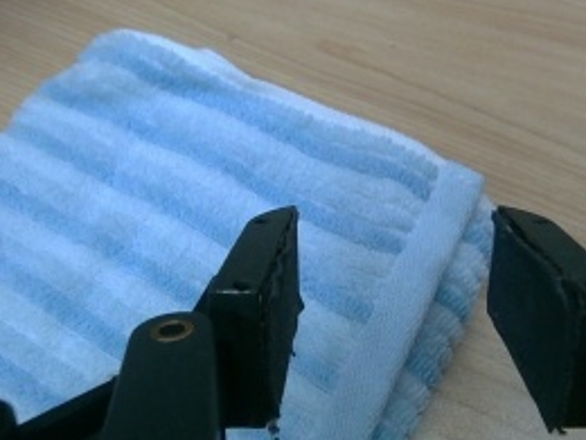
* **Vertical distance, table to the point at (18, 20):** 0.0 cm.
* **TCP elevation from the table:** 3.2 cm.
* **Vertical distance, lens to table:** 13.2 cm.
